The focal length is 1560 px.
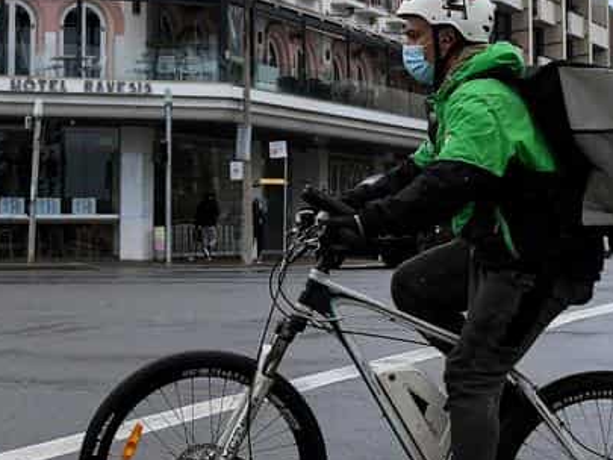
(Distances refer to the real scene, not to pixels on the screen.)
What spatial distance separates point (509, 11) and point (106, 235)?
30.6m

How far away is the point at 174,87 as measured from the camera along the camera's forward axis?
38.6 m

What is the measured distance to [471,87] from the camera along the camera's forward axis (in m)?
4.21

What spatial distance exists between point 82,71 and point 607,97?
3450cm

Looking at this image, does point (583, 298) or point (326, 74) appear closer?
point (583, 298)

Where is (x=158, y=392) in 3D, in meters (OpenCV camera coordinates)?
(-0.43, 0.47, 4.58)

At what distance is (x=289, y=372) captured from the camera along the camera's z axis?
30.7 feet

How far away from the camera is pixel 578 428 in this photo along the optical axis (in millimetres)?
4387

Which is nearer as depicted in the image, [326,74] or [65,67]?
[65,67]

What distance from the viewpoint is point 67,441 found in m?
7.46

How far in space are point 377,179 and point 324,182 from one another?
4392cm

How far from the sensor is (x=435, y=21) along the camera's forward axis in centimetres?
442

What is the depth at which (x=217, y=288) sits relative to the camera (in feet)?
68.1

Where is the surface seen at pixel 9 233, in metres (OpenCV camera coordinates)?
(-7.13, 0.07, 38.22)

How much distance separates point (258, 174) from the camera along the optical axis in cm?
4315

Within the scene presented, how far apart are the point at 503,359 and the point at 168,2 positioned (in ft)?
116

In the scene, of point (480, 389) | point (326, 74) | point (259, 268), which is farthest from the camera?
point (326, 74)

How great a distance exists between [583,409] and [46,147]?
3519 centimetres

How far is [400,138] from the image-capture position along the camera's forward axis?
4849 centimetres

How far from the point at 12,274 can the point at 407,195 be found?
26.2 meters

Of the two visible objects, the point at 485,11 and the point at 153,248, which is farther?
the point at 153,248

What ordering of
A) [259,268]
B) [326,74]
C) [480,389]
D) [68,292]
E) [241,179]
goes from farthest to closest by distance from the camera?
1. [326,74]
2. [241,179]
3. [259,268]
4. [68,292]
5. [480,389]

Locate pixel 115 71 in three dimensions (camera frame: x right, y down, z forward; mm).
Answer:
(-4650, -3876, 38366)
